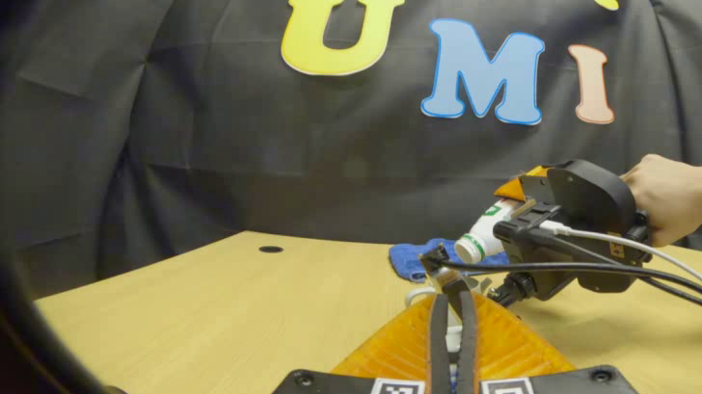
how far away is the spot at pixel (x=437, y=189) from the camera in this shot approximately 81.7 cm
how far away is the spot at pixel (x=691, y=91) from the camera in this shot approximately 47.6 cm
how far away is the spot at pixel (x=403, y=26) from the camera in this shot approximately 76.2 cm
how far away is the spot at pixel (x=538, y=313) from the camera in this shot approximately 36.1 cm
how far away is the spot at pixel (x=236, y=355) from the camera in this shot approximately 28.9 cm
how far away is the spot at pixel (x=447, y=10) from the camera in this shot approximately 73.7 cm
